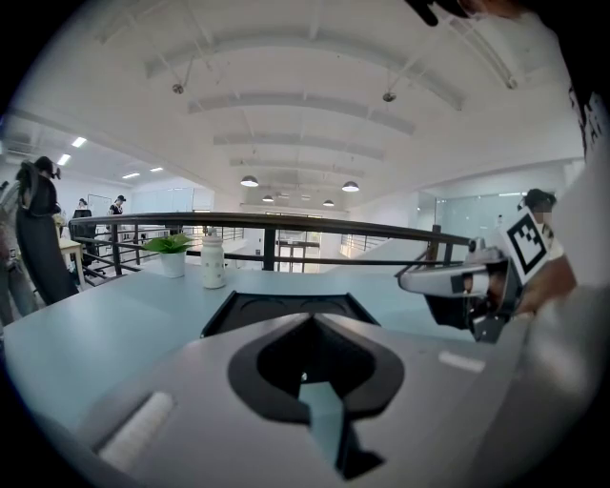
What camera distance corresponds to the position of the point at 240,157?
452.3 cm

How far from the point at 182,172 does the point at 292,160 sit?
3.521 meters

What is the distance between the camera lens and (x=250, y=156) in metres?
4.504

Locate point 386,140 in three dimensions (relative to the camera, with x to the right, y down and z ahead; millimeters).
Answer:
(2295, -3023, 3383)

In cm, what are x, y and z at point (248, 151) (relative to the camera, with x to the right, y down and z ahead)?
(-202.1, -314.8, 419.9)

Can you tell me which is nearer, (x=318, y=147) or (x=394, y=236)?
(x=394, y=236)

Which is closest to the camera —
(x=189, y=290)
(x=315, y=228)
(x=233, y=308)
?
(x=233, y=308)

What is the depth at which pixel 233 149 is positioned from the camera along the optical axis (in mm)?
4010

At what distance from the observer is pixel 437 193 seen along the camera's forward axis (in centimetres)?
355.2

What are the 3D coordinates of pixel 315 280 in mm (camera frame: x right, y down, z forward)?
(31, 163, 620)

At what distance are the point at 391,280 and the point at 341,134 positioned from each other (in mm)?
4402

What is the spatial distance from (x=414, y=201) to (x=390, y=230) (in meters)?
4.043

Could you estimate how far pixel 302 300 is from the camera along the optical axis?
280 mm

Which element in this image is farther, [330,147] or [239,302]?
[330,147]

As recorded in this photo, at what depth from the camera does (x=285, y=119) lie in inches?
120.41

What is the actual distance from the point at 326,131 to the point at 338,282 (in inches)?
172.27

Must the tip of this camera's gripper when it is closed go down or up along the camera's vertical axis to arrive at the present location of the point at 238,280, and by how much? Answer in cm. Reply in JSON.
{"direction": "down", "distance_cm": 9.1}

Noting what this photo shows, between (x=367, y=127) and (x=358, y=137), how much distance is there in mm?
501

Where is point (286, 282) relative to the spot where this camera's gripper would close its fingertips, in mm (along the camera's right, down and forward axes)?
(-95, 104, 456)

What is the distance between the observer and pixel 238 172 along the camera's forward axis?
5479 millimetres

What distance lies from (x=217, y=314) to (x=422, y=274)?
0.911ft

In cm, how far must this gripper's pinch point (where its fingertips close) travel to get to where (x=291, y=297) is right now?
18.8

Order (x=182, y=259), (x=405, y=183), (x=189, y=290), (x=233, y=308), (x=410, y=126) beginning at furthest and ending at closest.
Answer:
(x=405, y=183) → (x=410, y=126) → (x=182, y=259) → (x=189, y=290) → (x=233, y=308)

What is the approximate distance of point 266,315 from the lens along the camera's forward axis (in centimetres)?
22.0

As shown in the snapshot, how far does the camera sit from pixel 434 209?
12.830 feet

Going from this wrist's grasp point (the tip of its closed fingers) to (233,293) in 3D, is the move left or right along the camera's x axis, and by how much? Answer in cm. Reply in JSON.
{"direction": "left", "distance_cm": 15.7}

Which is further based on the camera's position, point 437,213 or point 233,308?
point 437,213
